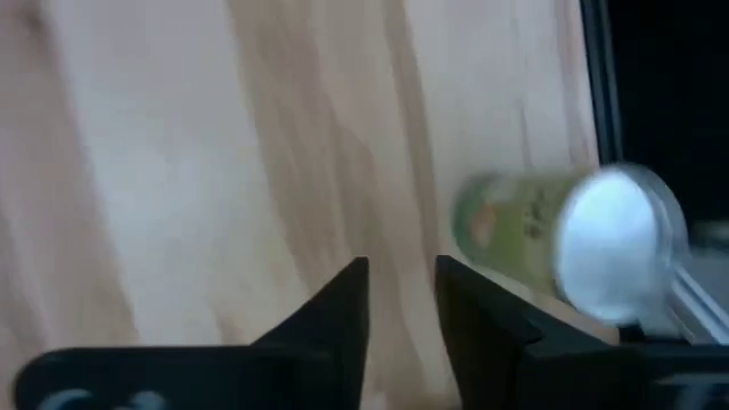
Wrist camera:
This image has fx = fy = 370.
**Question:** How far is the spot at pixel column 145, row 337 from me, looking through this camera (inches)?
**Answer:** 8.3

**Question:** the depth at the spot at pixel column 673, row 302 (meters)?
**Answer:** 0.238

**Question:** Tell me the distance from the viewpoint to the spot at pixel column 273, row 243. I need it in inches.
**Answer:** 8.8

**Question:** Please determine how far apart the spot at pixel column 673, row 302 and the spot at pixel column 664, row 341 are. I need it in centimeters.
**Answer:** 3.9

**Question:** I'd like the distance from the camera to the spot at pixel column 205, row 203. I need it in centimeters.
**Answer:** 21.3

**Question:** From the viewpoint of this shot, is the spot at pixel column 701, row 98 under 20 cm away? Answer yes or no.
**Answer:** no

